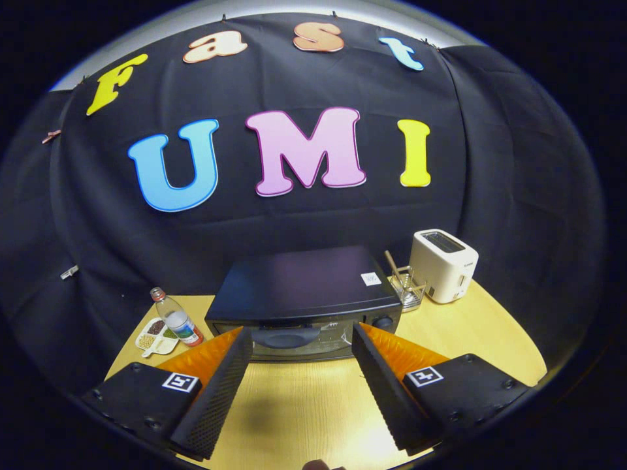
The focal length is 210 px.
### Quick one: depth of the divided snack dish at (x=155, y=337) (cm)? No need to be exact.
40

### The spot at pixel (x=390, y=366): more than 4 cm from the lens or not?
yes

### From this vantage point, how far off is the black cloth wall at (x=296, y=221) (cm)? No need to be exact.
72

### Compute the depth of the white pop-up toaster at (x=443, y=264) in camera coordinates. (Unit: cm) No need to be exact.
44

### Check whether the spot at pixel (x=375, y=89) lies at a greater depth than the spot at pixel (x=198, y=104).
yes

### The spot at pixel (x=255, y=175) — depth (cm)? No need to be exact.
65

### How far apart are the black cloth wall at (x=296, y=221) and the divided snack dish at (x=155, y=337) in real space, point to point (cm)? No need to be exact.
62

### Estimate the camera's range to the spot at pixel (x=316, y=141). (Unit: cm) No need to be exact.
64

